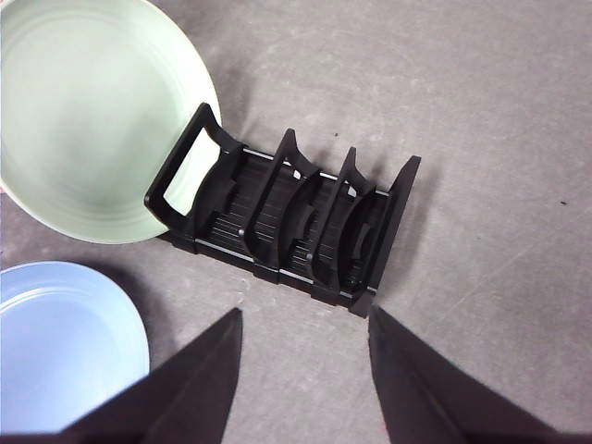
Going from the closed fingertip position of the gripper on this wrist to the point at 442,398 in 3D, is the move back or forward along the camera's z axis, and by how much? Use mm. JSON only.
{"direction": "back", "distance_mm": 49}

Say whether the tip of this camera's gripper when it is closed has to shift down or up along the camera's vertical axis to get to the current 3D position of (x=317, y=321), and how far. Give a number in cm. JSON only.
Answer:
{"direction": "down", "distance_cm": 5.6}

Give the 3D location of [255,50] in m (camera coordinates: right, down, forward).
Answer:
(-0.055, -0.198, 0.485)

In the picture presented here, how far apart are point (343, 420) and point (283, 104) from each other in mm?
313

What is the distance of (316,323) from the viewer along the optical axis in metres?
0.35

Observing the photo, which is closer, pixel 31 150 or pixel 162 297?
pixel 31 150

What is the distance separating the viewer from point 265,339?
0.35 metres

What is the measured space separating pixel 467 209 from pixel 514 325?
0.11 m

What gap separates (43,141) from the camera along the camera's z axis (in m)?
0.31

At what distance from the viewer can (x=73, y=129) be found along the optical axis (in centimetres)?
32.7

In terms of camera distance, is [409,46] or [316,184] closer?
[316,184]

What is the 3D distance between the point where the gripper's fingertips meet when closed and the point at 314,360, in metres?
0.23

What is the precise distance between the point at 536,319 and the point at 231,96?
365 millimetres

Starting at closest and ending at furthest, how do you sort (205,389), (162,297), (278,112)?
(205,389), (162,297), (278,112)

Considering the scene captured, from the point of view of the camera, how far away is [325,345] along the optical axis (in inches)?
13.57

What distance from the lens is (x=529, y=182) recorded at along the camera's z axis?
400 millimetres

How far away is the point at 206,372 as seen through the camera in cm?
8.9

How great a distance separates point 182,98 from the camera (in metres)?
0.39

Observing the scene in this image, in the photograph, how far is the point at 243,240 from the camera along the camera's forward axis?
31.0 cm

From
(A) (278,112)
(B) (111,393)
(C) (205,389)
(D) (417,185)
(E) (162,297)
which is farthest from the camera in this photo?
(A) (278,112)

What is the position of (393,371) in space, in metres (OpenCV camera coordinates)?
(0.020, 0.034, 0.093)

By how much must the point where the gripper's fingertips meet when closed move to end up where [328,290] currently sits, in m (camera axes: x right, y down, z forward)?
(0.020, 0.028, 0.219)

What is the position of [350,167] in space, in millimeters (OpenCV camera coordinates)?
(38, -43, 336)

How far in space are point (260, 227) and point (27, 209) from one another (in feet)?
0.57

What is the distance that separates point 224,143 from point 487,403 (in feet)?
1.15

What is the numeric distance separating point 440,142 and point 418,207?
0.258 ft
